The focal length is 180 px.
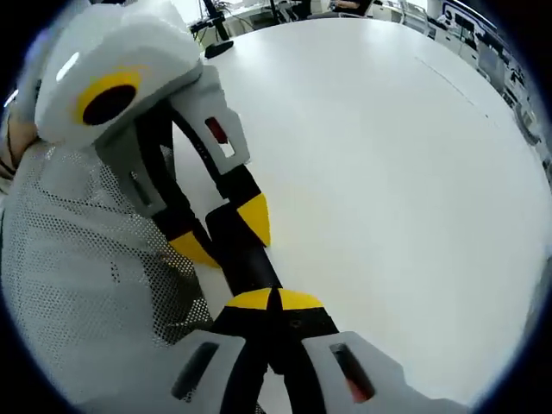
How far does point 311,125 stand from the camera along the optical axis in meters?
0.20

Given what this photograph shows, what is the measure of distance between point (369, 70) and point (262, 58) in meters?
0.23

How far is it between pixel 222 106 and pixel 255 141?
0.388 feet

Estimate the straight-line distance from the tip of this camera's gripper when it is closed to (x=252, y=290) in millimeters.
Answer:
31

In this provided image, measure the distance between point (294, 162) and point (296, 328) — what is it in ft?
0.50

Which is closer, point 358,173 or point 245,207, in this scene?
point 245,207

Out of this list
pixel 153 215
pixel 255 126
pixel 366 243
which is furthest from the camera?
pixel 255 126

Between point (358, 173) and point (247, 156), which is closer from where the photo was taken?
point (247, 156)

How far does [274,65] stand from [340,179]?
27.9cm

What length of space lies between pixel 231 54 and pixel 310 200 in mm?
469

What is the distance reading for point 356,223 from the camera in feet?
0.49

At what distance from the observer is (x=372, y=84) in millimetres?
207

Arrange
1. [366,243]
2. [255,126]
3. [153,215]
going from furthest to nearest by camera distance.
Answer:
[255,126] > [366,243] > [153,215]

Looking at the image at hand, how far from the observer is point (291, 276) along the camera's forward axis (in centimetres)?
14.6

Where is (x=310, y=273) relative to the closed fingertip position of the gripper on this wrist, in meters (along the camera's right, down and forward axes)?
(0.019, 0.001, 0.016)

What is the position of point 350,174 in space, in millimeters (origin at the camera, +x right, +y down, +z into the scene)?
(75, -32, 166)

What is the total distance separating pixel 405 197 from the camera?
14.5cm

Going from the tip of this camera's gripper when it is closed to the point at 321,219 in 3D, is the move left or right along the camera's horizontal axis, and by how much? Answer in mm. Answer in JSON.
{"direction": "right", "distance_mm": 30}

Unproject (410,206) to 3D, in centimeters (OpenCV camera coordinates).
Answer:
(13.2, -0.1, 14.2)

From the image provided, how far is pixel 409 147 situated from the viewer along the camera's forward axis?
6.35 inches

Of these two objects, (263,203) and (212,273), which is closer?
(263,203)

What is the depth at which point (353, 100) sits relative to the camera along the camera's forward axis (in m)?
0.20

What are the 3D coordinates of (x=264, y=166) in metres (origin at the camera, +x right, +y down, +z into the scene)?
(-0.011, -0.043, 0.189)

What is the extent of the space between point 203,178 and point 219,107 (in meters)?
0.12

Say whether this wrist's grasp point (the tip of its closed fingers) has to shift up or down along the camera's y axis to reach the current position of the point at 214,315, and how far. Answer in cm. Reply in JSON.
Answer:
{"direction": "down", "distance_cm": 4.5}

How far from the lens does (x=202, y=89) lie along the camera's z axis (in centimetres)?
7.8

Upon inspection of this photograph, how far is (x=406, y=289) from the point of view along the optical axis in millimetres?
118
